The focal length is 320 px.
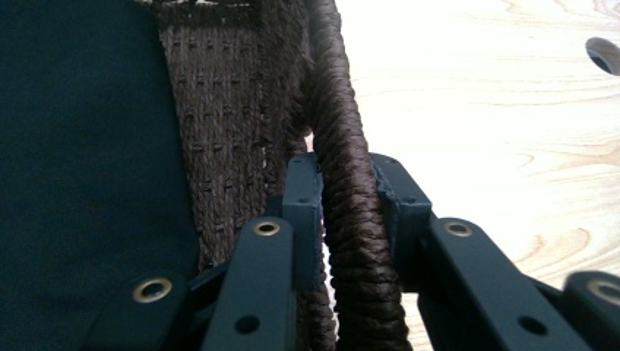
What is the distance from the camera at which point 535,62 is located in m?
0.297

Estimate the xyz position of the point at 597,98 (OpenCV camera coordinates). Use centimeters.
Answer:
(26.8, -7.2, 29.4)

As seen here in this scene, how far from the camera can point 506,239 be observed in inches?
8.61

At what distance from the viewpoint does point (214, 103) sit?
210 millimetres

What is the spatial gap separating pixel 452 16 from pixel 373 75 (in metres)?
0.119

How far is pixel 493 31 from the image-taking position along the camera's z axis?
30.2 cm

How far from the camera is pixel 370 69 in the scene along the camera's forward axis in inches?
9.97

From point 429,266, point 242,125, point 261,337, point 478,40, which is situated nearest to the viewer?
point 261,337

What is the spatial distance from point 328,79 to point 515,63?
0.923ft

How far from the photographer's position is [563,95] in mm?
286

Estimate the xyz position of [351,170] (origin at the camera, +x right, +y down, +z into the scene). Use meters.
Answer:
(0.011, -0.001, 0.084)

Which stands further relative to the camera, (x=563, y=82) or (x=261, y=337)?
(x=563, y=82)

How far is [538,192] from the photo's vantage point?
0.785 feet

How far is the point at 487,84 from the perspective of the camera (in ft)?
0.895

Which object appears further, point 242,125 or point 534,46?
point 534,46

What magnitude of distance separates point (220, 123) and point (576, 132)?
29.6 centimetres

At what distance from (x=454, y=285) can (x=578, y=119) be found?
1.019ft

